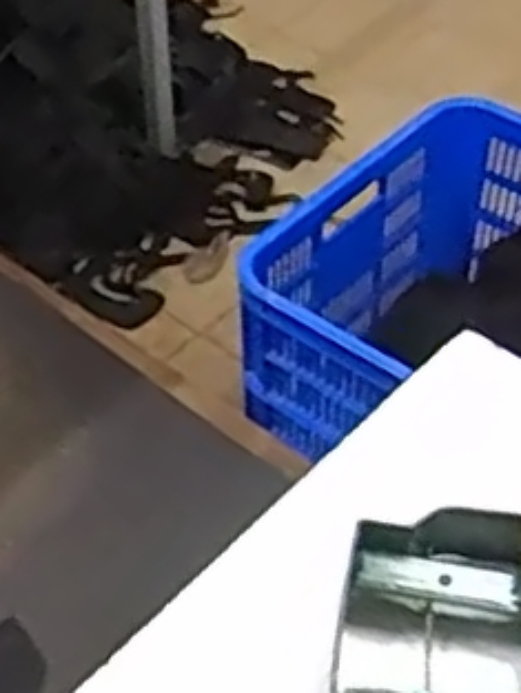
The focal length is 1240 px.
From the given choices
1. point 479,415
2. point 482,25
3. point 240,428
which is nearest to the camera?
point 479,415

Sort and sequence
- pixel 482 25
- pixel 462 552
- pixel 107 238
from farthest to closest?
pixel 482 25 → pixel 107 238 → pixel 462 552

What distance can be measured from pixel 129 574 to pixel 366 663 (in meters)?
0.722

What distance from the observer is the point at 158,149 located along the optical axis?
5.880 feet

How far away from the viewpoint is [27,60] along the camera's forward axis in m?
1.848

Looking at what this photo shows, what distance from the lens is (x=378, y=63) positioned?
2.336 m

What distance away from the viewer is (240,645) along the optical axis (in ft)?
1.498

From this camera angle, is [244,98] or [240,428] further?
[244,98]

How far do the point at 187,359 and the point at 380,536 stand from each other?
1167mm

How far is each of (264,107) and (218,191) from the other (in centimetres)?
24.3

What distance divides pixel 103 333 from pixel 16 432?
18.7cm

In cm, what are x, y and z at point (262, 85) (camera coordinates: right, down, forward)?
(0.3, -41.6, 197.2)

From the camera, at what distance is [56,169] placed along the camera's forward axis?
175.0 centimetres

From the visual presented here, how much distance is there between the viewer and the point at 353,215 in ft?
4.671

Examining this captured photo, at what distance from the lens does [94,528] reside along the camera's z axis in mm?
1195

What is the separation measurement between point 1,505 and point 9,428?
105 mm

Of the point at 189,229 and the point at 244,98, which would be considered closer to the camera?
the point at 189,229

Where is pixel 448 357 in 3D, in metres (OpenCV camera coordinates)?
(0.082, 0.005, 0.549)

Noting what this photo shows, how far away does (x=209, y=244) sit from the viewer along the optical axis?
172.7cm

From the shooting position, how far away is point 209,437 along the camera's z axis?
1276 mm

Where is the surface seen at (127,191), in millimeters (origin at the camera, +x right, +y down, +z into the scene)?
(-189, -220, 1752)

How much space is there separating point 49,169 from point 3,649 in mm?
1370
